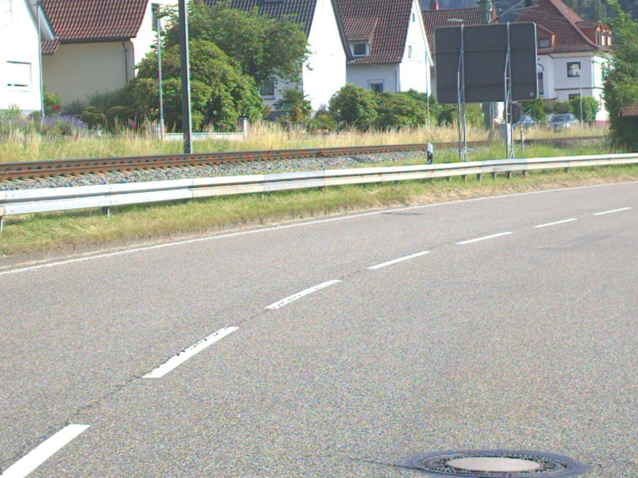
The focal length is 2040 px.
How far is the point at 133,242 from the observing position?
92.0ft

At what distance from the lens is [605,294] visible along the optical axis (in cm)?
2086

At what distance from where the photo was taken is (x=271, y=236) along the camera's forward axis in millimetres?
30898

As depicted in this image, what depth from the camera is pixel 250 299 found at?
63.4 ft

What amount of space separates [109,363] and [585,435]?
4.15m

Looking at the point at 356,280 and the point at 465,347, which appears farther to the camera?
the point at 356,280

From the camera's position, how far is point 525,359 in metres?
14.4

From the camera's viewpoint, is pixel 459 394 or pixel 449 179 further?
pixel 449 179

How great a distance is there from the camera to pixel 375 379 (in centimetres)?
1326

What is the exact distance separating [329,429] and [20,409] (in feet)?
5.93

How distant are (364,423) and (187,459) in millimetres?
1747

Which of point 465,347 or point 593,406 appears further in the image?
point 465,347

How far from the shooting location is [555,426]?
11097mm

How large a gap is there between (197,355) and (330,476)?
512cm

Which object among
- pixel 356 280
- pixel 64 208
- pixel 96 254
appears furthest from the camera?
pixel 64 208

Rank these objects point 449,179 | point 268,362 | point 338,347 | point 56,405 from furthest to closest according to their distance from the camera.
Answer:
point 449,179, point 338,347, point 268,362, point 56,405

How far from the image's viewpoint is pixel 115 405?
11.5 meters

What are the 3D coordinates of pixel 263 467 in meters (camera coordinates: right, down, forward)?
(-0.26, 1.06, 9.59)

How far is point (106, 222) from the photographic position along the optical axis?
2787cm

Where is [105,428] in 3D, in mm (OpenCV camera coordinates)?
(-1118, 983, 10723)

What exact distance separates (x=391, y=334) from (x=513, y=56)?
42.4m

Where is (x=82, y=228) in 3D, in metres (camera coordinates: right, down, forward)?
(-3.07, -0.15, 26.56)

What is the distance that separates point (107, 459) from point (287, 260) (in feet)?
50.9
